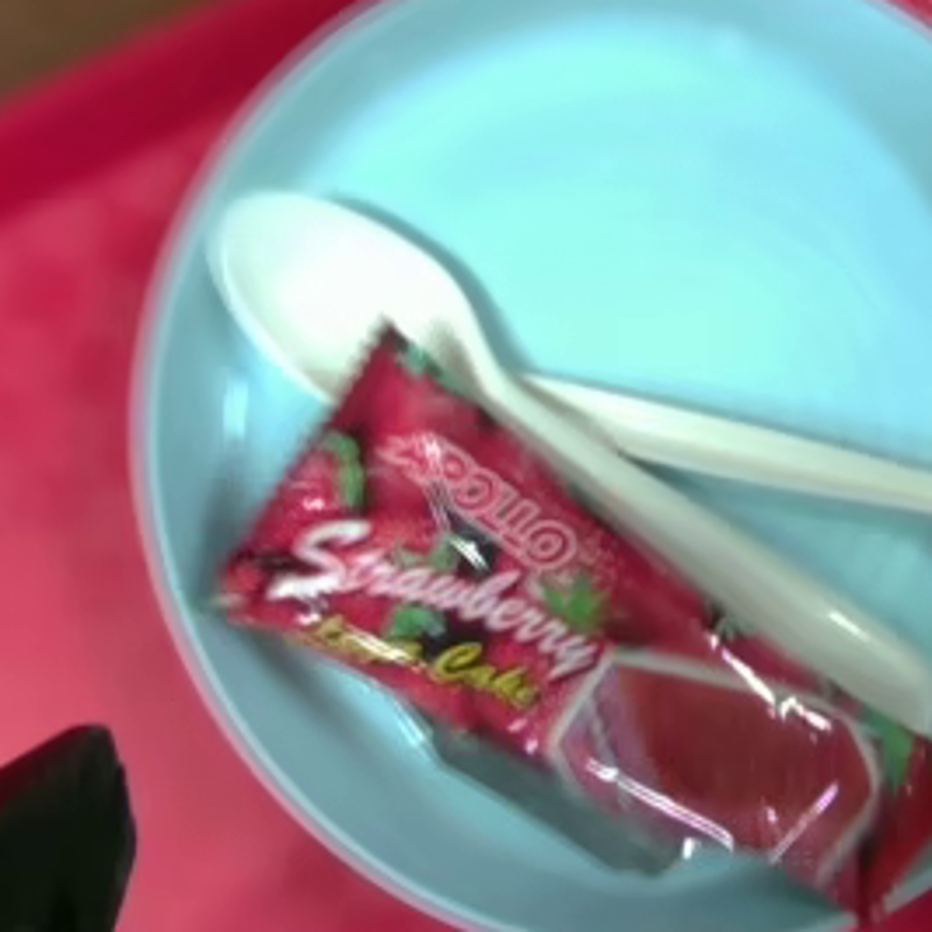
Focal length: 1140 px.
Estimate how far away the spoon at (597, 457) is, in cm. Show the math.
True size ≈ 15.0 cm
Edge pixels: (218, 230), (913, 647)
Apparent size = √((913 - 218)² + (647 - 230)²) = 811 px
Depth = focal length · true size / apparent size = 1140 · 15.0 / 811 = 21.1 cm
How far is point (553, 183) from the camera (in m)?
0.223
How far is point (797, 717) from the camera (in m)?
0.190
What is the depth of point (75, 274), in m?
0.211
